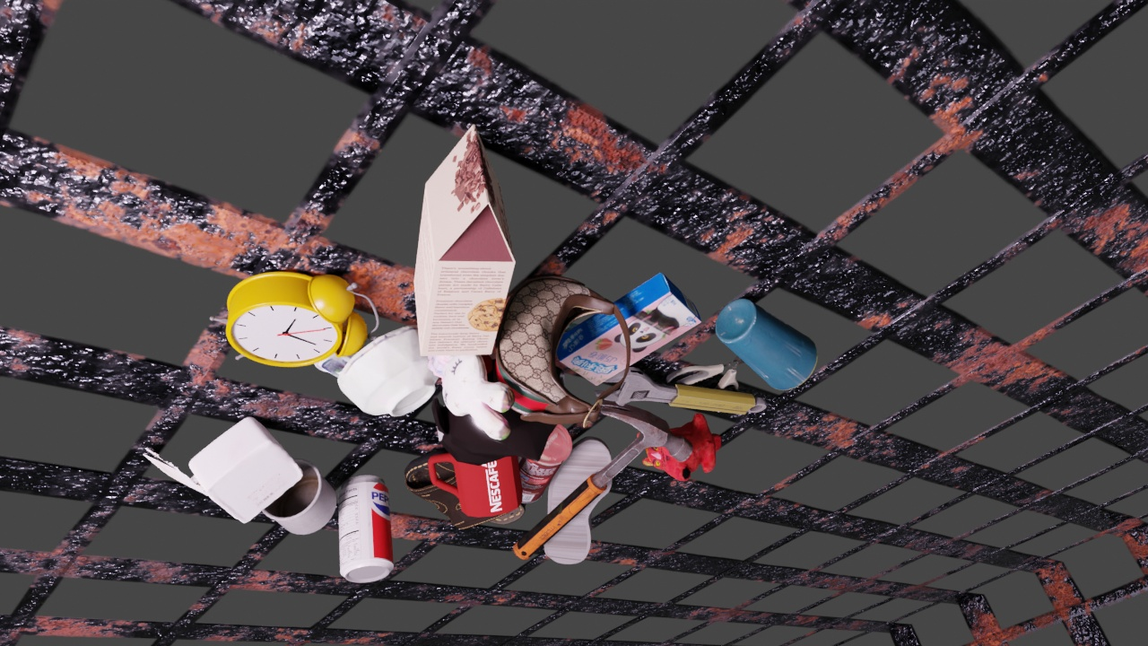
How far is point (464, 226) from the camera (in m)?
0.718
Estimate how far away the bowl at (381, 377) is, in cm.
89.1
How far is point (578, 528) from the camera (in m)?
1.204
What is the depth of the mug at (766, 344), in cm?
100.1
